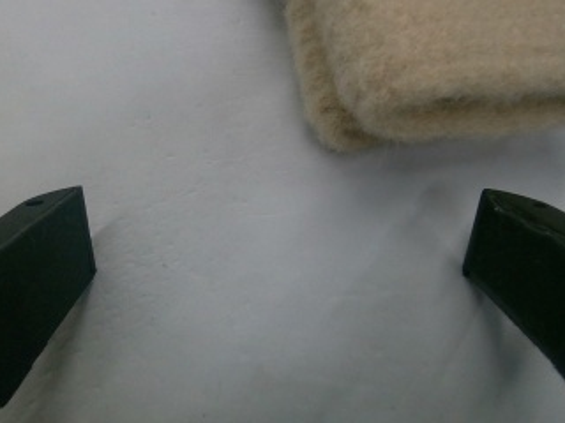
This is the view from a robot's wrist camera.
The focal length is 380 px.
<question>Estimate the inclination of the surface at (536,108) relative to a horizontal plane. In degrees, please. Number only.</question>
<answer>79</answer>
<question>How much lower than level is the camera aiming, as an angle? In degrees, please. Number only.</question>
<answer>65</answer>
